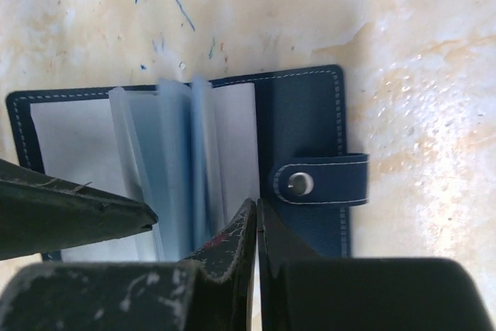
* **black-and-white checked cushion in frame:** false
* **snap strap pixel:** (324, 181)
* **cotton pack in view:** false
